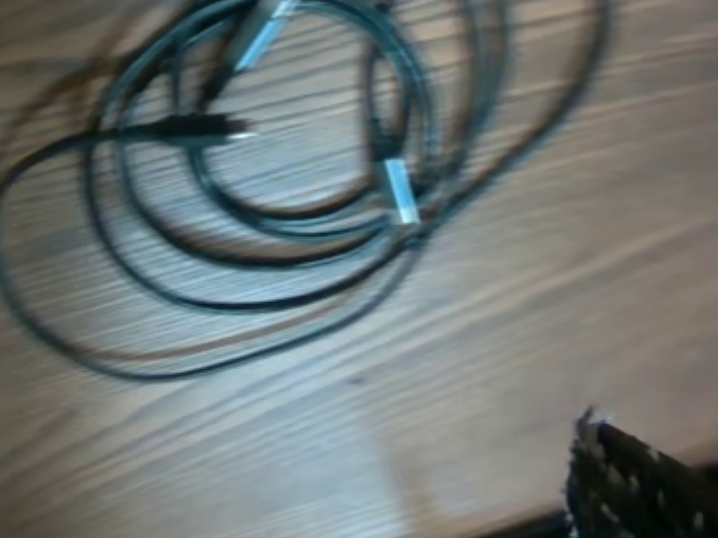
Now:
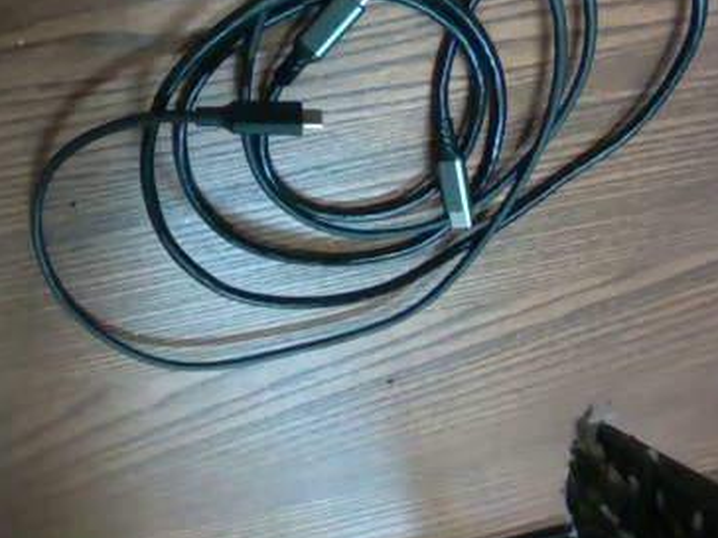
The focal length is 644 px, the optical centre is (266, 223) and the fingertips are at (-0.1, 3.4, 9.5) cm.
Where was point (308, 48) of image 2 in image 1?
[230, 61]
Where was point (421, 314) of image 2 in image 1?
[380, 311]
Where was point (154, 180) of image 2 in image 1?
[98, 199]
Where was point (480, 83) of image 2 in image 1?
[404, 83]
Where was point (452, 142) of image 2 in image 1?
[387, 142]
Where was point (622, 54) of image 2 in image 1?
[542, 46]
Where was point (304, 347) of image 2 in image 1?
[267, 352]
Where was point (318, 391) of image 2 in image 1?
[287, 395]
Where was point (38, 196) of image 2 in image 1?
out of view
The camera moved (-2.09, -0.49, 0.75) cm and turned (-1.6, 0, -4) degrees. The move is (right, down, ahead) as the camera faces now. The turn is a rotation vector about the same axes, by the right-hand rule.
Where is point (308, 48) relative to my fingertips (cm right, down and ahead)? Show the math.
Same point in image 1: (230, 61)
Lens distortion: small
Corrected for the turn = (230, 61) rotated by (1.6, 0, 4) degrees = (242, 40)
Disparity in x = 242 - 308 = -66 px
Pixels from centre = 242 - 266 = -24 px
Depth = (focal length × move right - pixels from centre × move ahead) / disparity = (644 × (-2.09) - (-24) × 0.75) / (-66) = (-1345.96 - (-18)) / (-66) = -1327.96 / (-66) = 20.1 cm
Right of the camera = (x - centre x) × depth / focal length = (308 - 266) × 20.1 / 644 = 1.3 cm
Down from the camera = (y - centre y) × depth / focal length = (48 - 223) × 20.1 / 644 = -5.5 cm
From the fingertips = (right, down, depth) - fingertips = (1.3, -5.5, 20.1) - (-0.1, 3.4, 9.5) = (1.4, -8.9, 10.6) cm
Between the fingers? no
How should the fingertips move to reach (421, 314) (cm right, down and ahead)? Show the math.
Same point in image 1: (380, 311)
Lens distortion: small
Corrected for the turn = (380, 311) rotated by (1.6, 0, 4) degrees = (374, 300)
Disparity in x = 374 - 421 = -47 px
Pixels from centre = 374 - 266 = 108 px
Depth = (focal length × move right - pixels from centre × move ahead) / disparity = (644 × (-2.09) - 108 × 0.75) / (-47) = (-1345.96 - 81) / (-47) = -1426.96 / (-47) = 30.4 cm
Right of the camera = (x - centre x) × depth / focal length = (421 - 266) × 30.4 / 644 = 7.3 cm
Down from the camera = (y - centre y) × depth / focal length = (314 - 223) × 30.4 / 644 = 4.3 cm
From the fingertips = (right, down, depth) - fingertips = (7.3, 4.3, 30.4) - (-0.1, 3.4, 9.5) = (7.4, 0.9, 20.9) cm
Between the fingers? no
